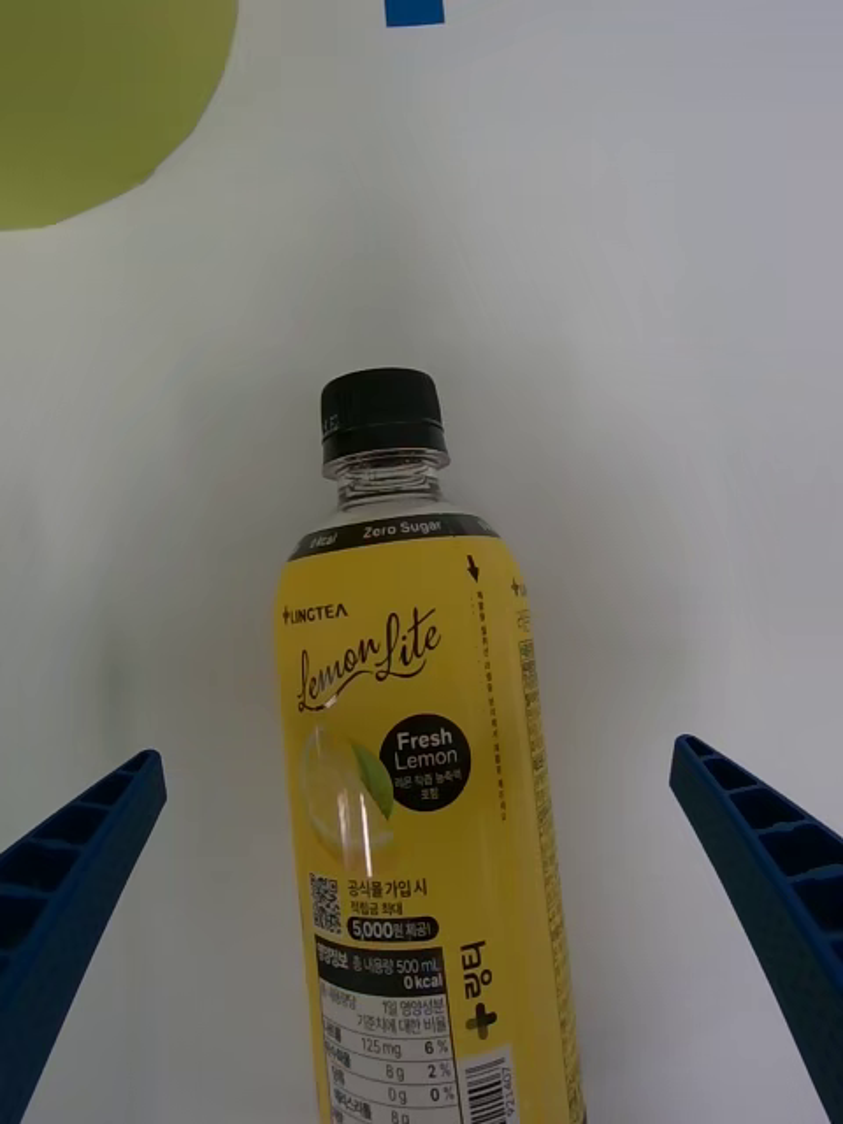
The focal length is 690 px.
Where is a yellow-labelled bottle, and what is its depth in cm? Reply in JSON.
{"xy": [424, 824], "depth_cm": 14.1}
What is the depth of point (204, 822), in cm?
20.1
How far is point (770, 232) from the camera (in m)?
0.218
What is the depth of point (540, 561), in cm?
20.9
